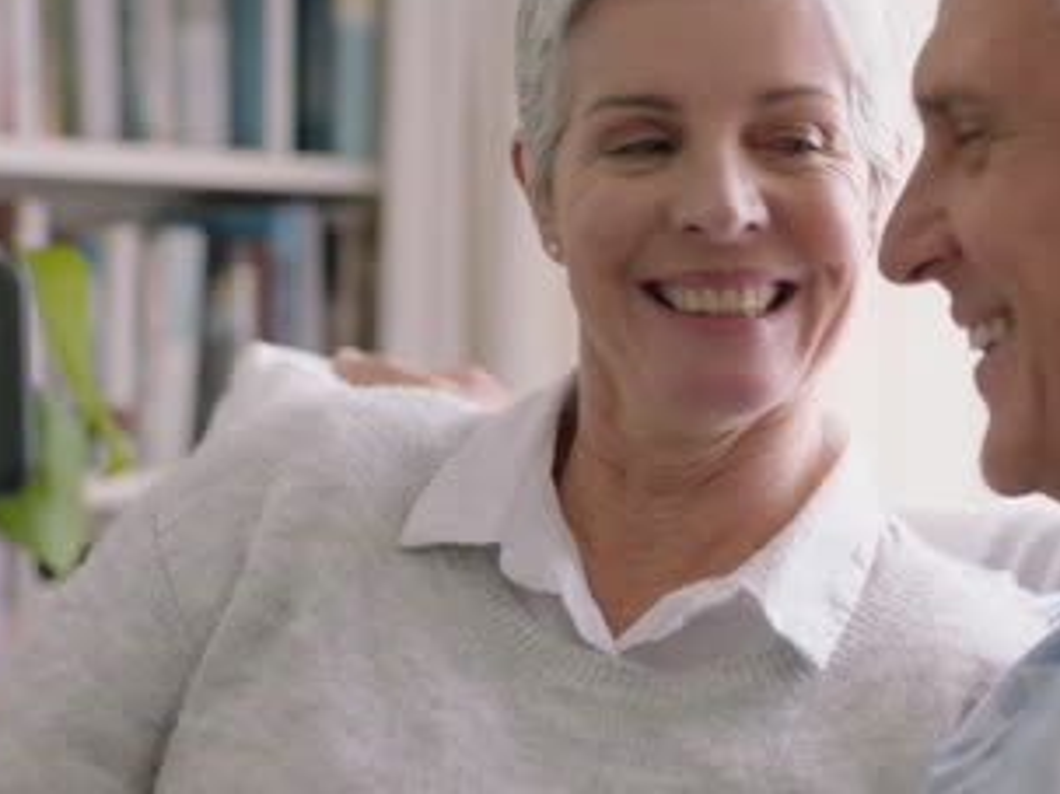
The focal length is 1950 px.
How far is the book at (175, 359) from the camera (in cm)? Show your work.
Edges: (174, 224), (160, 466)
Physical size ≈ 36.8 cm
Size in the image = √((174 - 160)² + (466 - 224)²) = 242 px
Distance from the camera = focal length · physical size / size in the image = 1950 · 36.8 / 242 = 296.5 cm
